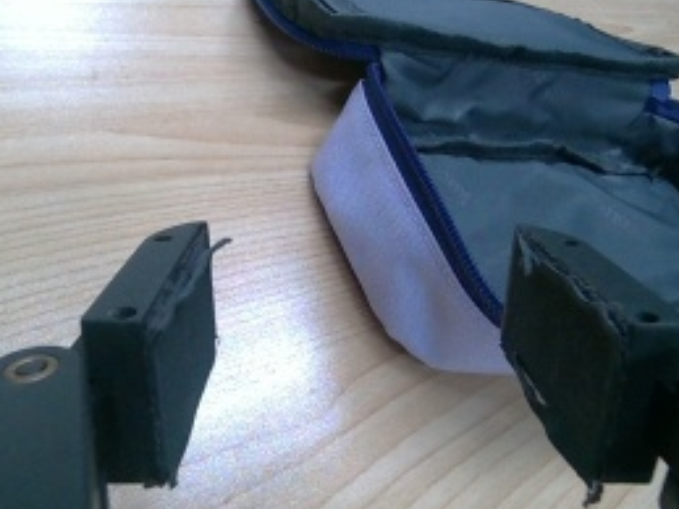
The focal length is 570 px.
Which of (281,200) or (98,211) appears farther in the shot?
(281,200)

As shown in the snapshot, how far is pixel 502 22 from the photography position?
0.881ft

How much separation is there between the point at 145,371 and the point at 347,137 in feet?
0.439

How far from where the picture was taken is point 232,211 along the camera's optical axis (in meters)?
0.188

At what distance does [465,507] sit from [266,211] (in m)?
0.111

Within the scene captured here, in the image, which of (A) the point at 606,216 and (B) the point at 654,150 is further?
(B) the point at 654,150

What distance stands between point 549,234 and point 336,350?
88 mm

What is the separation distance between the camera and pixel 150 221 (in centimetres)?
17.3

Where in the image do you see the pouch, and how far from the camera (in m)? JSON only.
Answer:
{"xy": [583, 198], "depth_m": 0.256}

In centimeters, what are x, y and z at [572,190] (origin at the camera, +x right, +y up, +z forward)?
(10.4, 2.8, 25.7)

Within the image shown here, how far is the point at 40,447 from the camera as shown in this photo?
0.060m

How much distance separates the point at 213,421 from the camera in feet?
0.479

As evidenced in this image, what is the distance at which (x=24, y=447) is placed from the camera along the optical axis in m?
0.060

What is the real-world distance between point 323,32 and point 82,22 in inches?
3.51

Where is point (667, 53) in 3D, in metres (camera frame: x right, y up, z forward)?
(0.167, 0.102, 0.296)

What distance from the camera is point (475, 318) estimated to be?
0.504 ft

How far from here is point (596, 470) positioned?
80 millimetres

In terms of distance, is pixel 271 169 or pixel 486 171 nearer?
pixel 271 169
